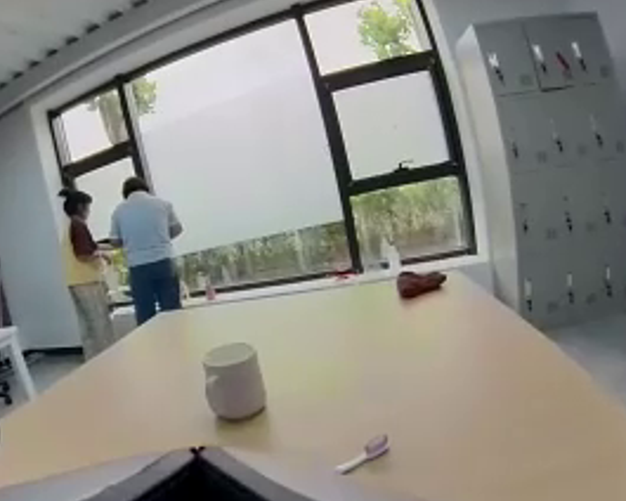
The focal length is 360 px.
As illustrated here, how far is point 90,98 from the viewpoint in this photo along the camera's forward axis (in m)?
2.853

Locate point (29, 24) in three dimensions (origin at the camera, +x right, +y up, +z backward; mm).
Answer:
(-1951, 1768, -1890)

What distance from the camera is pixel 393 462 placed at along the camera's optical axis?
363 millimetres

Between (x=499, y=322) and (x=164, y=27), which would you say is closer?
(x=499, y=322)

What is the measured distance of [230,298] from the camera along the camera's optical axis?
272.2cm

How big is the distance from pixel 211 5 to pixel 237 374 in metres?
2.856

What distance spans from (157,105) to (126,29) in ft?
2.299

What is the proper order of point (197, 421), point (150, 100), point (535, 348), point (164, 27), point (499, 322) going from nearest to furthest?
point (197, 421) → point (535, 348) → point (499, 322) → point (164, 27) → point (150, 100)

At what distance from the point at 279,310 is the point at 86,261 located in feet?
6.788

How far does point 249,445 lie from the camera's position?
413mm

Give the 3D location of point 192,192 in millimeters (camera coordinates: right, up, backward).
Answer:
(-1014, 514, -2957)

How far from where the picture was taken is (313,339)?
754 mm

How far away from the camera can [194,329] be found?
0.934 meters

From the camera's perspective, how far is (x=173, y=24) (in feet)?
7.953

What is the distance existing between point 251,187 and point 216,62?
110.7cm

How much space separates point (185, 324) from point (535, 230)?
6.689 ft

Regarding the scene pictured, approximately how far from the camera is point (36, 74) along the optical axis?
2.442 meters

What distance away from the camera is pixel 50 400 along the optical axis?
0.561m

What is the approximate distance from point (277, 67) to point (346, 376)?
2.765 meters

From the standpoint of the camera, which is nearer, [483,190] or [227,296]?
[483,190]

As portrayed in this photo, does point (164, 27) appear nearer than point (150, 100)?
Yes

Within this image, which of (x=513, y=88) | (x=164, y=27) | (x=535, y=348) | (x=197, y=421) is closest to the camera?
(x=197, y=421)

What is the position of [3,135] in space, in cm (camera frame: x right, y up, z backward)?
(-303.5, 127.1, -269.8)
